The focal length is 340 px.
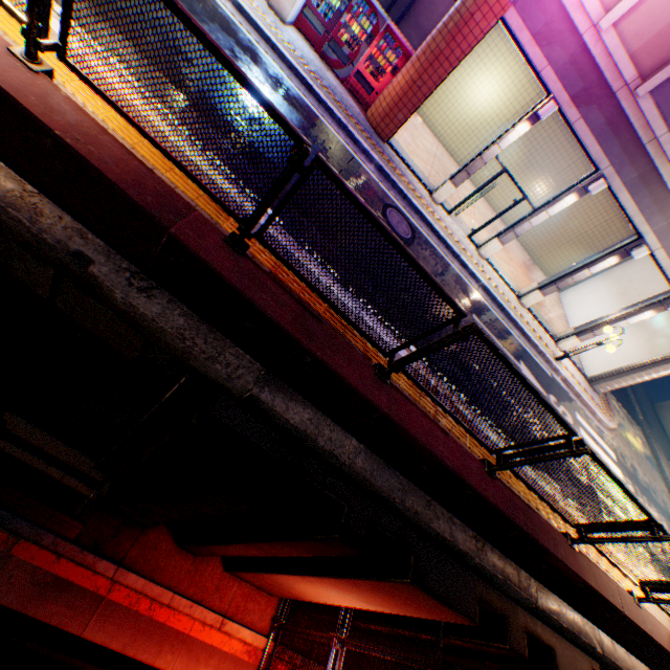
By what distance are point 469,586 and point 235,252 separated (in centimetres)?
599

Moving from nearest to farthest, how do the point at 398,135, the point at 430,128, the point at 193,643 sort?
the point at 193,643 → the point at 398,135 → the point at 430,128

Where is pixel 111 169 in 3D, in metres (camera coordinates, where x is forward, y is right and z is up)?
(3.01, -2.01, 1.49)

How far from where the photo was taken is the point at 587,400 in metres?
14.3

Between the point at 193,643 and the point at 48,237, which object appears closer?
the point at 48,237

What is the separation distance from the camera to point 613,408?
17.9 metres

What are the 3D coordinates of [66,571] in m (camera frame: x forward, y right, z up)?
(6.65, -5.33, -4.69)

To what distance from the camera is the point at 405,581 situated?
465 centimetres

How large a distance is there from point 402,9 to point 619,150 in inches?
377

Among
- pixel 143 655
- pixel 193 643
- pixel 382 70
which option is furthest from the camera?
pixel 382 70

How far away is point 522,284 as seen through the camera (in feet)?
52.2

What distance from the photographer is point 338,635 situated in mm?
7133

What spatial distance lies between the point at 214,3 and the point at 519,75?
44.0 feet

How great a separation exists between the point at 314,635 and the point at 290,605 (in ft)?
4.72

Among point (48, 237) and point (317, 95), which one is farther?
point (317, 95)

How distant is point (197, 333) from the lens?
3709 mm

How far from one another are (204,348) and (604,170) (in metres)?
12.8

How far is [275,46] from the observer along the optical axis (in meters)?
9.25

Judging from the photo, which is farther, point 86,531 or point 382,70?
point 382,70

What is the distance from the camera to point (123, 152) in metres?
3.17

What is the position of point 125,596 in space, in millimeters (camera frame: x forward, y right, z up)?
(7031, -4406, -5482)

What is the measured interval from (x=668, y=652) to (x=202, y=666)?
30.4ft

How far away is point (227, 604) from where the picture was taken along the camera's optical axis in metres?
8.12
